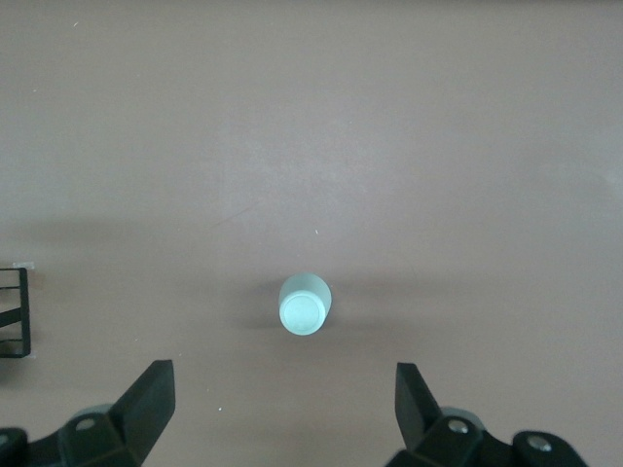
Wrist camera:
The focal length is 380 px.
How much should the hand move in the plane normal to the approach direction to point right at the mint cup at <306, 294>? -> You'd move 0.4 centimetres to the right and 4.6 centimetres down.
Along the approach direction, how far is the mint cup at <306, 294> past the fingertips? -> That'd be 29.0 centimetres.
